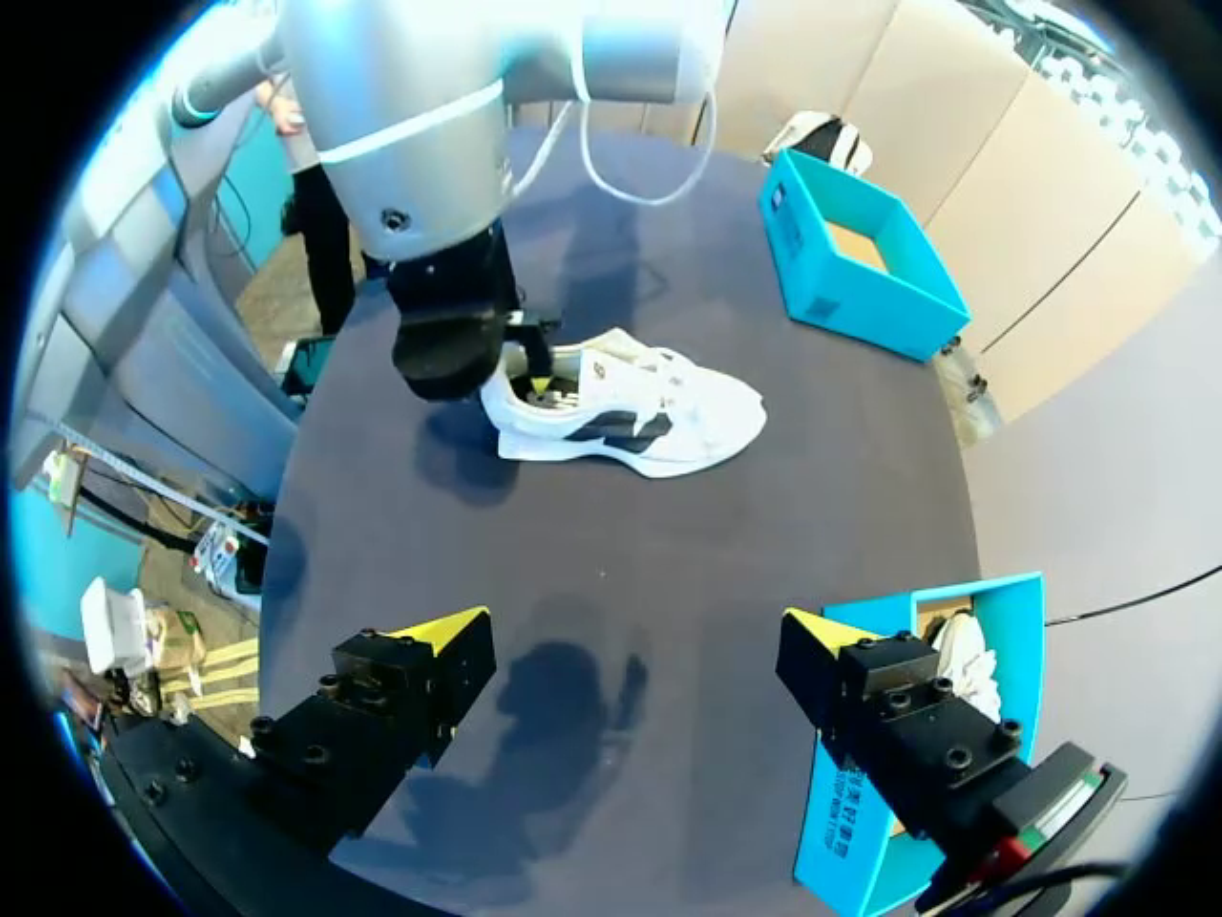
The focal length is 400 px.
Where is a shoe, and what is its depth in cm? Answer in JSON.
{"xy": [631, 402], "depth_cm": 35.0}
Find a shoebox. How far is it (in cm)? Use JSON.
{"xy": [863, 276], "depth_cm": 43.5}
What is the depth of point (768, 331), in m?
0.53
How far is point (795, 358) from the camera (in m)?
0.52
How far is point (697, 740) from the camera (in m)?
0.33
